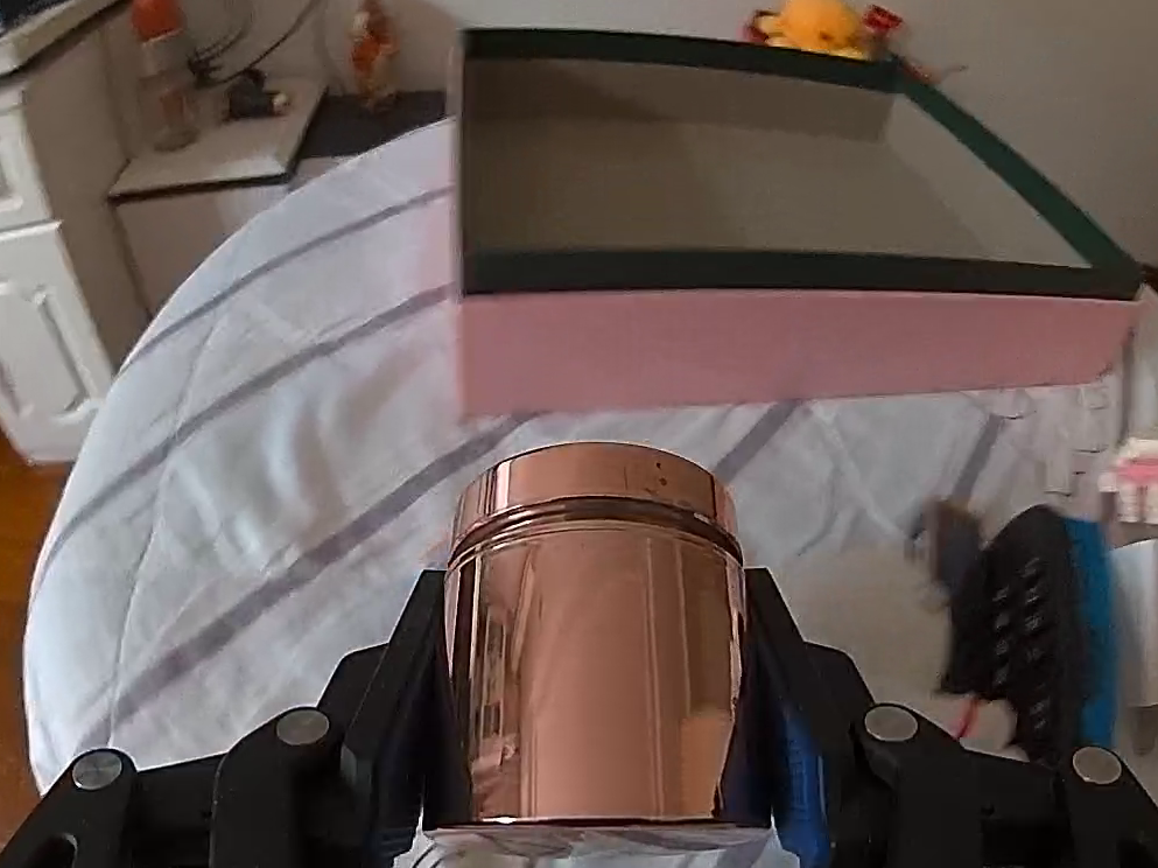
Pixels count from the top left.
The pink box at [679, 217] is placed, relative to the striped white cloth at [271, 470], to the right in this shot.
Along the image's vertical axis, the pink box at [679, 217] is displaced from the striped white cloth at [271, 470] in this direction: up.
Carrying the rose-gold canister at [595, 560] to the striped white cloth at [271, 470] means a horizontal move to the left in the frame.
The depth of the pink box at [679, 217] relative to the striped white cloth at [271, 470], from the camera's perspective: farther.
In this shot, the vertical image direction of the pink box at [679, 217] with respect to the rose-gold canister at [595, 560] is up.
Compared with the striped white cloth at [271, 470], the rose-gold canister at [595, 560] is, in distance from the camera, closer.
